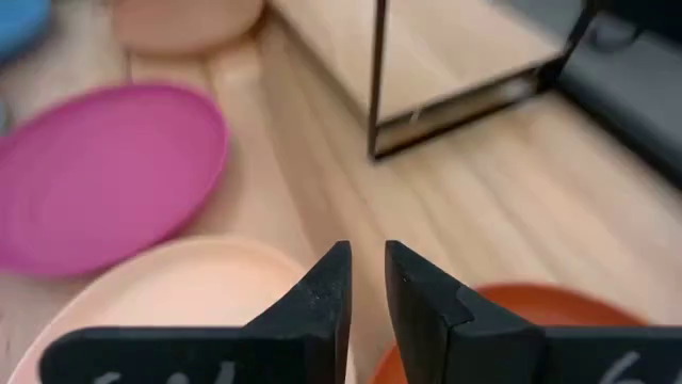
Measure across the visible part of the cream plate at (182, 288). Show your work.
True size ≈ 15.6 cm
Edge pixels: (42, 330), (293, 259)
Size in pixels = √((293 − 42)² + (330 − 259)²) = 261 px
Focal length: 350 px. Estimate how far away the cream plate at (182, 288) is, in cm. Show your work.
Depth = focal length × true size ÷ size in pixels = 350 × 15.6 ÷ 261 = 20.9 cm
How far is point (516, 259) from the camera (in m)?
0.24
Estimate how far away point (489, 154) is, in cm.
29.3
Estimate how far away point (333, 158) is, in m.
0.29
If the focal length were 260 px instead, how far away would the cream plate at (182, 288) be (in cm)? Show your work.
Depth = focal length × true size ÷ size in pixels = 260 × 15.6 ÷ 261 = 15.5 cm
